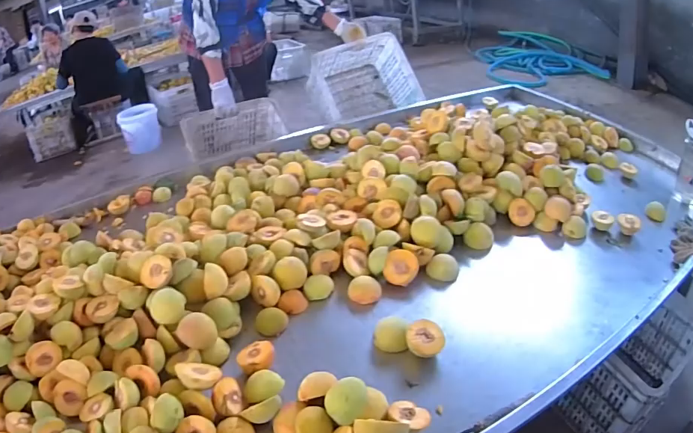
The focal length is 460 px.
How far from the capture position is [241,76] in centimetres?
199.3

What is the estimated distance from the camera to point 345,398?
567 mm

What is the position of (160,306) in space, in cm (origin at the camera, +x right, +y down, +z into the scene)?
(-31.6, 15.5, 73.0)

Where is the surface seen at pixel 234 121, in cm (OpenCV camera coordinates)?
(-41.6, -36.5, 168.6)

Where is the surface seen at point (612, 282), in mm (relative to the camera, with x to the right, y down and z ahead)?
(587, 124, 866)

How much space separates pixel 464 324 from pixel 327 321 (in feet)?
0.81

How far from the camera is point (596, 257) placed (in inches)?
36.58

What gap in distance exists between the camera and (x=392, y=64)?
1835 millimetres

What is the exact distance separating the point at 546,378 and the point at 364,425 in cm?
32.9

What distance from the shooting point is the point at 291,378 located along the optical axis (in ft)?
2.22

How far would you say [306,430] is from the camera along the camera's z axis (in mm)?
561

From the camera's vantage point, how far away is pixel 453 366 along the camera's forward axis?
2.307ft

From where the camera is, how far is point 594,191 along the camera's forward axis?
1.11m

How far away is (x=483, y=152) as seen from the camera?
110.5cm
